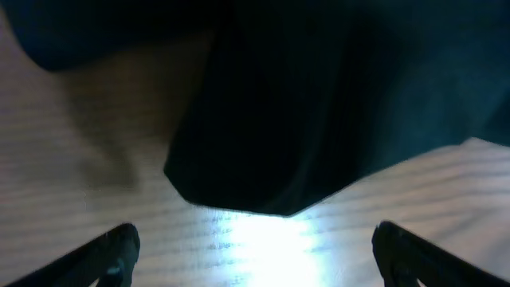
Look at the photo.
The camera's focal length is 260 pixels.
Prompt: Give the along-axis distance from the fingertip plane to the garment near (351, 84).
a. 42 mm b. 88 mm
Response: a.

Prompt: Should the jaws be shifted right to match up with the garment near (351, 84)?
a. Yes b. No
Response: a.

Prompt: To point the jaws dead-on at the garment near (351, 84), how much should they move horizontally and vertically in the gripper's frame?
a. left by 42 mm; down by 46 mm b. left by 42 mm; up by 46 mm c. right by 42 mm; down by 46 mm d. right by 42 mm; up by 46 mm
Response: d.

